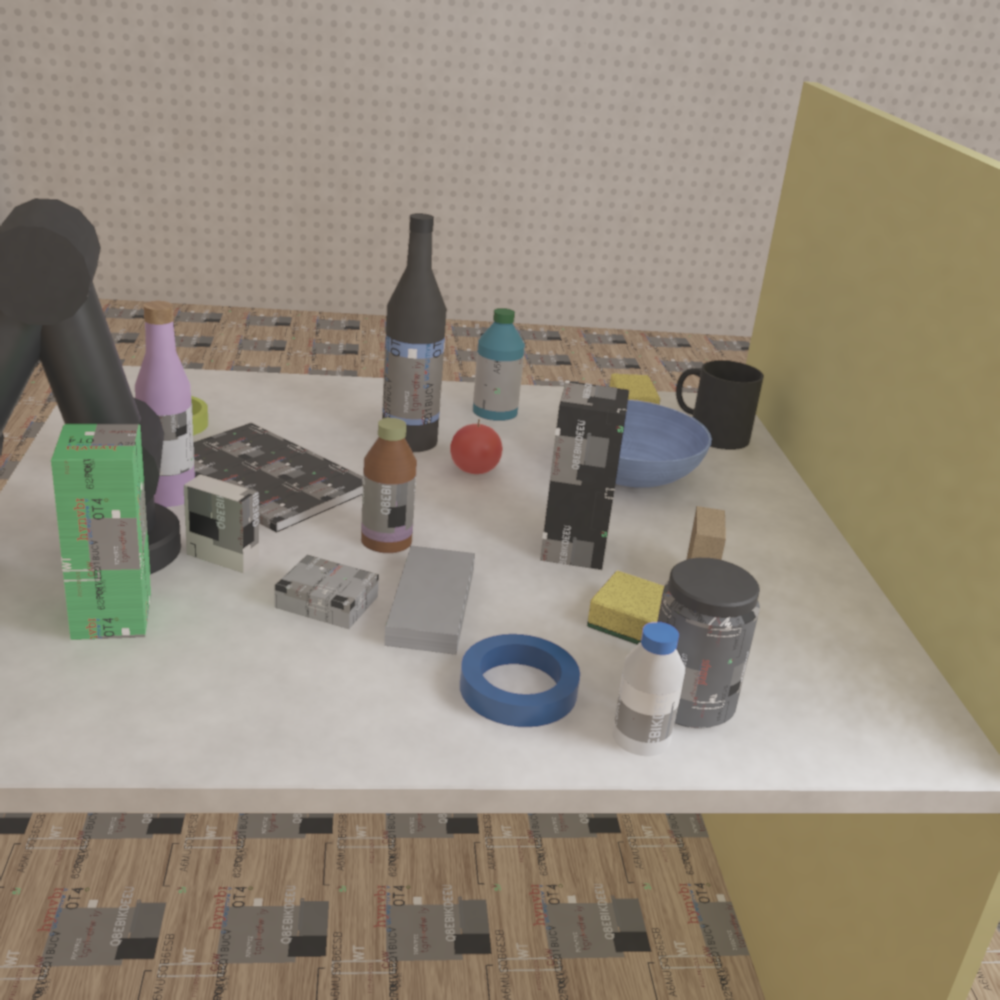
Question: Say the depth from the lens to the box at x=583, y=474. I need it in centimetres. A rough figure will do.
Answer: 120

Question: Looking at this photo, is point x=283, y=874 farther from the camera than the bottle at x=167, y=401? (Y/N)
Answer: Y

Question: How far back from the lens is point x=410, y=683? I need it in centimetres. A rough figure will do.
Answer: 104

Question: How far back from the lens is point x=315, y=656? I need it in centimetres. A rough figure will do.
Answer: 106

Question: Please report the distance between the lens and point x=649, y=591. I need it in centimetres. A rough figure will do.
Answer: 115

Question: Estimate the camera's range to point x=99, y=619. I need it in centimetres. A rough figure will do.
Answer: 105

